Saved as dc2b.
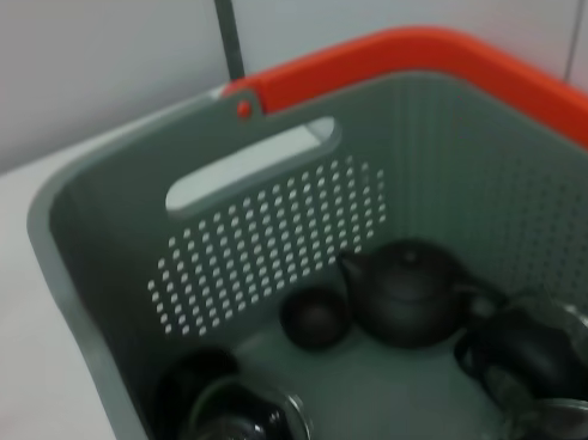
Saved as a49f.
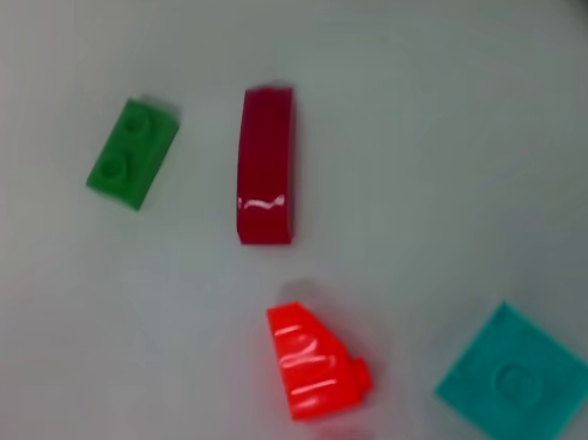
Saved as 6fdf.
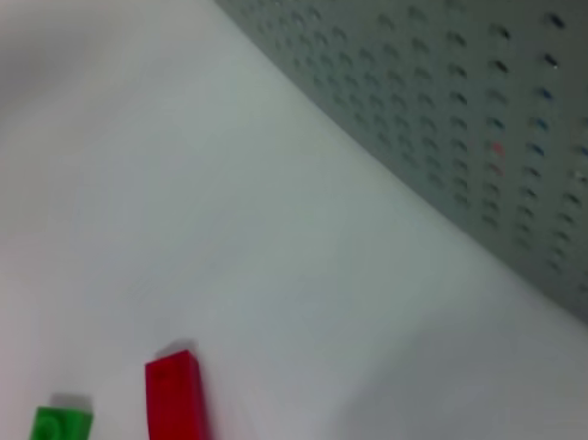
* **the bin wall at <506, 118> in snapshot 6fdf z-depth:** 148 mm
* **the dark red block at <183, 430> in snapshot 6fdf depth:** 224 mm
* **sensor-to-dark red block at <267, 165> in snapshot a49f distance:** 217 mm
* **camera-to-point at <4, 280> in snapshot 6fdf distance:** 277 mm
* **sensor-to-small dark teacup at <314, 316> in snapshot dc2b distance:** 481 mm
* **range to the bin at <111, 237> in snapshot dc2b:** 386 mm
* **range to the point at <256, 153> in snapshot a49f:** 219 mm
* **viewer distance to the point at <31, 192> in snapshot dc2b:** 641 mm
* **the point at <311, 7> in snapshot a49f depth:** 243 mm
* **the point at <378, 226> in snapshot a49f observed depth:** 220 mm
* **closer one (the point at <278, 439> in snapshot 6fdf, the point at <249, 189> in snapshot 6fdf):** the point at <278, 439> in snapshot 6fdf
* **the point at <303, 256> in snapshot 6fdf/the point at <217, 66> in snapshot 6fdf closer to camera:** the point at <303, 256> in snapshot 6fdf
